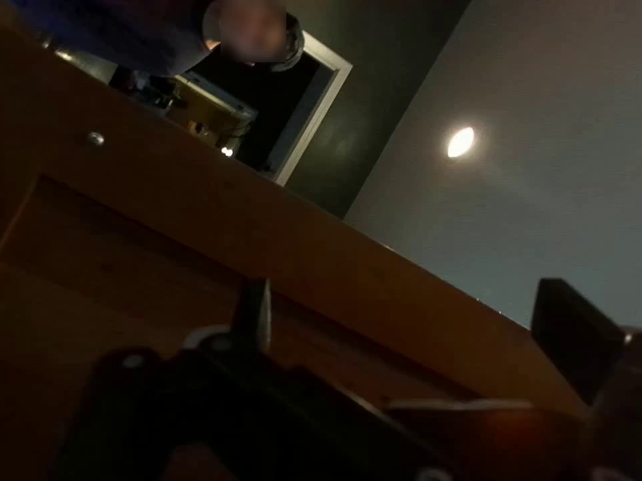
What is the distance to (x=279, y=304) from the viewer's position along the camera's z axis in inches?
6.99

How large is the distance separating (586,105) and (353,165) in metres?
1.576

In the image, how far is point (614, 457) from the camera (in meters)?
0.074

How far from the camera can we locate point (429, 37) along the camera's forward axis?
3280 mm

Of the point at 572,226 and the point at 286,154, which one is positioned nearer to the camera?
the point at 572,226

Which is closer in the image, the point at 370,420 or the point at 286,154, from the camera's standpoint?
the point at 370,420

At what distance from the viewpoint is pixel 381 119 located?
11.090 feet

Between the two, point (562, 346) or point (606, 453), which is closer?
point (606, 453)

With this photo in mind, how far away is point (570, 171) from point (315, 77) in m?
1.801

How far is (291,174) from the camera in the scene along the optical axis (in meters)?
3.428

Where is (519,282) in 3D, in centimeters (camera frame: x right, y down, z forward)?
(84.3, 18.1, 210.7)

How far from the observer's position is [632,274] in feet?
5.692

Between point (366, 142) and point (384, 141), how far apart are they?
0.130 m

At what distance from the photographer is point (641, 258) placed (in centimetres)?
172.8

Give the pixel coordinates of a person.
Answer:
(144, 26)

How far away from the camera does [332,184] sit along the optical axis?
3.463 metres

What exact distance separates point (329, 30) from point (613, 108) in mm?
1840

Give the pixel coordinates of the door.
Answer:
(77, 286)

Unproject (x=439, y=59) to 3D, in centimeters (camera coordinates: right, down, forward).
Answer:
(78.5, -121.3, 330.5)
